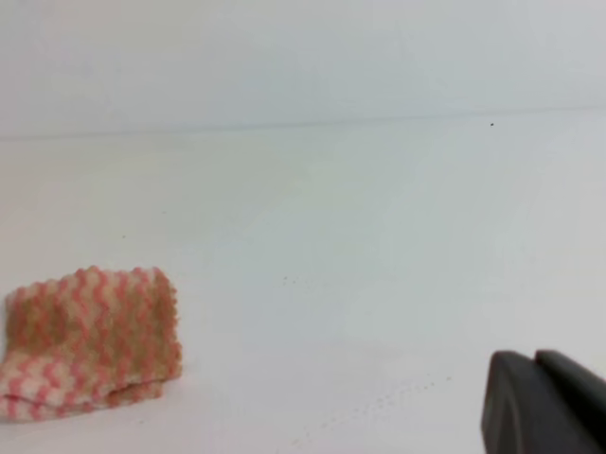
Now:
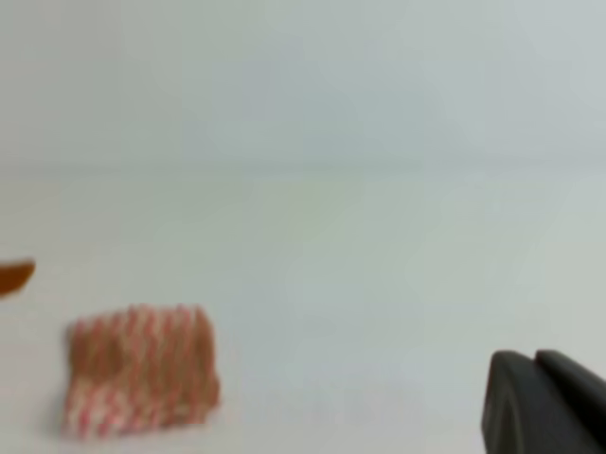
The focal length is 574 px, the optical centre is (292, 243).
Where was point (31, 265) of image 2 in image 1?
out of view
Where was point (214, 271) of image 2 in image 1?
[179, 234]
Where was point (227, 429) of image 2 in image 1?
[189, 400]
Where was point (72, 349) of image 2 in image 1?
[7, 318]
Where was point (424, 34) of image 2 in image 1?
out of view
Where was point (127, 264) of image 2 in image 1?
[79, 229]
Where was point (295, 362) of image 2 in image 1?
[272, 324]
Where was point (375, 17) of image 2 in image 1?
out of view
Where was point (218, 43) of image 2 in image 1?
out of view
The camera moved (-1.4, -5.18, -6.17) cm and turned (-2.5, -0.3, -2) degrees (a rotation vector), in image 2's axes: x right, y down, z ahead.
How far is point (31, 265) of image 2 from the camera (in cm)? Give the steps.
Match in image 1: out of view, so can't triangulate
Estimated depth ~ 48.9 cm
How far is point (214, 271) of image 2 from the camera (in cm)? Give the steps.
Match in image 1: (179, 234)
Lens distortion: small
Corrected for the turn = (179, 234) rotated by (2.5, 0.3, 2) degrees = (183, 205)
Parallax in y = 205 - 271 = -66 px
Pixels from centre = 205 - 243 = -38 px
Depth = (focal length * move down - pixels from centre * move ahead) / parallax = (574 * (-5.18) - (-38) * (-6.17)) / (-66) = (-2973.32 - 234.46) / (-66) = -3207.78 / (-66) = 48.6 cm
